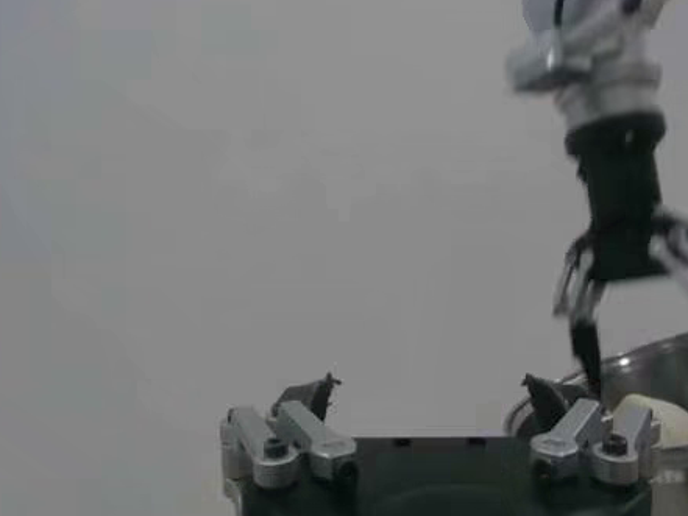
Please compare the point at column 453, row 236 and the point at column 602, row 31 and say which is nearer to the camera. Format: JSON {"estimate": "point at column 602, row 31"}
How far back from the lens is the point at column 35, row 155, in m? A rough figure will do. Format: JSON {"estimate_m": 0.65}
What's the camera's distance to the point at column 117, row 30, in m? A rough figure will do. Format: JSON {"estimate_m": 0.68}
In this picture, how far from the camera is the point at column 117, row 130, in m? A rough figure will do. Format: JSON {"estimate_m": 0.66}
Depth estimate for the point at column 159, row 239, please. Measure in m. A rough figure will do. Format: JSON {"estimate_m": 0.64}
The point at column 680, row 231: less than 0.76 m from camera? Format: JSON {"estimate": true}
